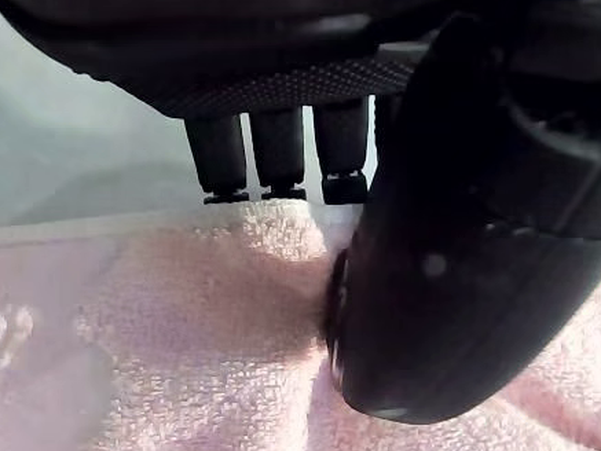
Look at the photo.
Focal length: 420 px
How far away from the viewer does point (343,208) sit? -> 4.2 inches.
How far away from the viewer does point (510,347) sit? -> 2.6 inches.
How far away from the viewer does point (279,330) sit? -> 4.1 inches.
How far away from the viewer does point (223,74) sit? -> 2.6 inches.
How far away from the viewer does point (559,257) sit? -> 1.9 inches.
How far away from the viewer does point (90,80) sit? -> 7.6 inches.
What's the depth to point (461,340)? -> 2.5 inches.
Could you work out the distance between point (279,330) and point (90,80)? -> 6.2 inches.
